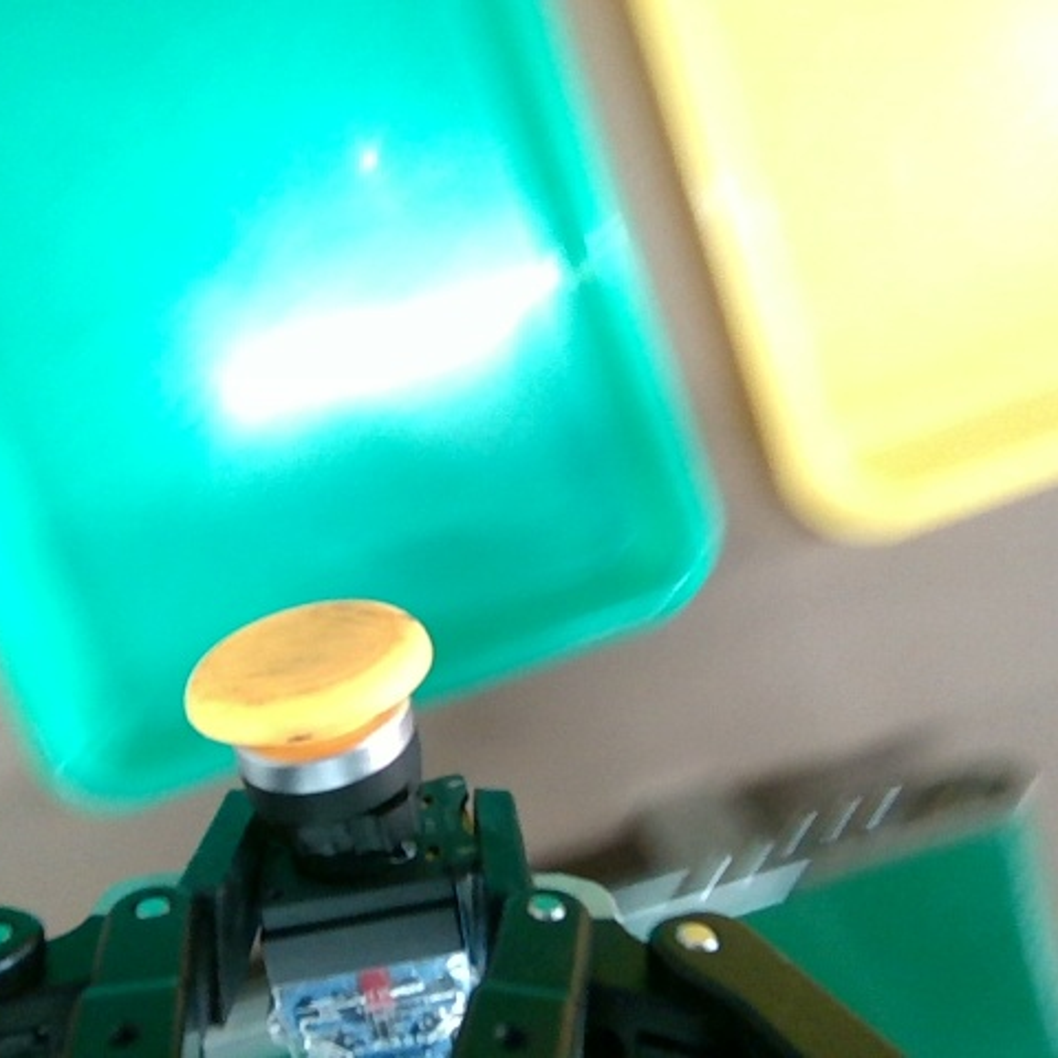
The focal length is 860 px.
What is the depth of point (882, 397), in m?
0.308
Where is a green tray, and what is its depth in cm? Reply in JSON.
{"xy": [241, 309], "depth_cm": 30.0}
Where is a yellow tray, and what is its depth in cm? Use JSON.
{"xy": [907, 170], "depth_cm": 29.5}
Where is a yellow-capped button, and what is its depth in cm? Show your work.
Location: (309, 677)
Edges: (188, 714), (430, 648)
Apparent size = sqrt((430 - 188)**2 + (714 - 648)**2) = 251 px
Physical size ~ 4.1 cm
Distance = focal length * physical size / apparent size = 860 * 4.1 / 251 = 14.0 cm
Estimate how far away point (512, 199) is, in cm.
29.3
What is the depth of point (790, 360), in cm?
30.1
